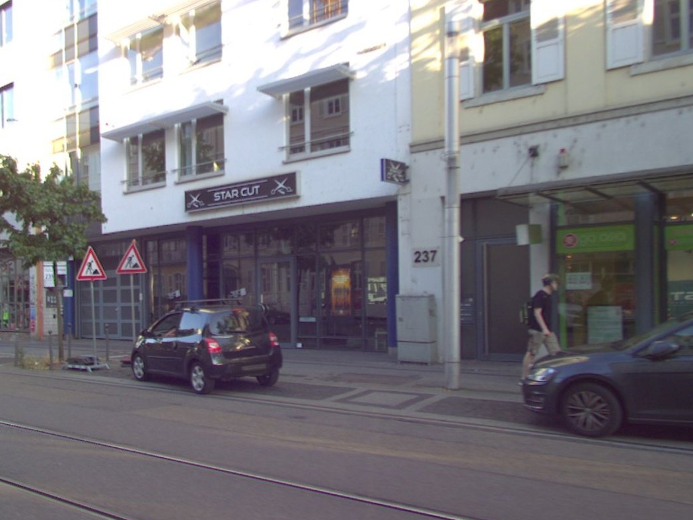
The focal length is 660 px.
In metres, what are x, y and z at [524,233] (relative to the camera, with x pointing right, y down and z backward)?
(3.51, -0.50, -14.13)

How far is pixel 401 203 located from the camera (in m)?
15.9

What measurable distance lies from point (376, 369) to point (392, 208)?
399cm

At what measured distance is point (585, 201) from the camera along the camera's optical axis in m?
13.0

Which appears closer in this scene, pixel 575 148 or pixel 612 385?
pixel 612 385

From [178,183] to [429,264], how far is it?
8304mm

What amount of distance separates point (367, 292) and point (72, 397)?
8.54m

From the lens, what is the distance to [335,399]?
10557mm

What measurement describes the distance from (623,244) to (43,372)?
1235 cm

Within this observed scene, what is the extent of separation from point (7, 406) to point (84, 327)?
51.0 feet

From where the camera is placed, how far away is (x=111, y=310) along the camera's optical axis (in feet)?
74.1

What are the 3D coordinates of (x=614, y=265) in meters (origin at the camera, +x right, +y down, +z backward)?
(6.40, 0.17, -17.39)

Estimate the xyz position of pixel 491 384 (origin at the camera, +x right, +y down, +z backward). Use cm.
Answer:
(240, 206, -1162)

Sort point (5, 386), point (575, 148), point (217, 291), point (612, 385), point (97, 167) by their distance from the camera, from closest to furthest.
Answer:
point (612, 385) → point (5, 386) → point (575, 148) → point (217, 291) → point (97, 167)

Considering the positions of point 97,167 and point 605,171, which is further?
point 97,167

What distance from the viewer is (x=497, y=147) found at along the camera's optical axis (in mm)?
13834

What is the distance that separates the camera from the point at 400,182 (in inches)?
581

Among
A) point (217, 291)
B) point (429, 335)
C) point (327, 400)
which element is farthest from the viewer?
point (217, 291)

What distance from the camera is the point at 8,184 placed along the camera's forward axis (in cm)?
1435

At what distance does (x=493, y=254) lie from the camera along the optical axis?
14.5m

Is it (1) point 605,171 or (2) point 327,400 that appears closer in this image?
(2) point 327,400

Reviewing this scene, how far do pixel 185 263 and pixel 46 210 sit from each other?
6237 millimetres

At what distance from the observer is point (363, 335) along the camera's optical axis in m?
16.9
